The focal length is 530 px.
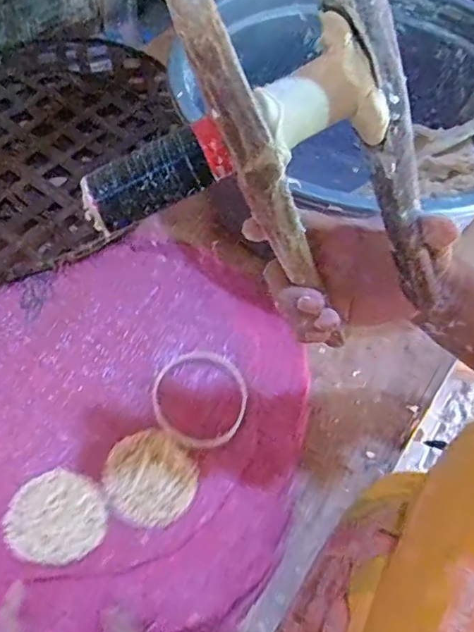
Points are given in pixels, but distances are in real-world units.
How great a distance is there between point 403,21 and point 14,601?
76.6 cm

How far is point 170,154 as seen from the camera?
0.26 meters

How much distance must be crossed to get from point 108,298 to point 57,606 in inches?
11.22

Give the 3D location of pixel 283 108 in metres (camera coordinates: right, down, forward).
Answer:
(0.022, -0.105, 0.258)

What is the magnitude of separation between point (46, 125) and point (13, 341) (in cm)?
35.9

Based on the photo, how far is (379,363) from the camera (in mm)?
591

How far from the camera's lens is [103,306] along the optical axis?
572 mm

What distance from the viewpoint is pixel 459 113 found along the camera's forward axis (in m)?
0.71

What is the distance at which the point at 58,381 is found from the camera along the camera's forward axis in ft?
1.73

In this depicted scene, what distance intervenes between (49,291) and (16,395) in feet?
0.39

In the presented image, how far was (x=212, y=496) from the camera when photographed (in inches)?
19.33

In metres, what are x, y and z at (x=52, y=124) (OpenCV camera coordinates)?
(-0.273, -0.285, 0.728)

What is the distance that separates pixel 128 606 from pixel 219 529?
0.309 ft

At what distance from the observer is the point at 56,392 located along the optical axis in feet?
1.71

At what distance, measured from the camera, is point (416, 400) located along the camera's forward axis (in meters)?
0.57

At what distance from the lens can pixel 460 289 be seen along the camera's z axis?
16.30 inches

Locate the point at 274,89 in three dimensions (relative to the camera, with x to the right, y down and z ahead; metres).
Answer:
(0.018, -0.117, 0.262)
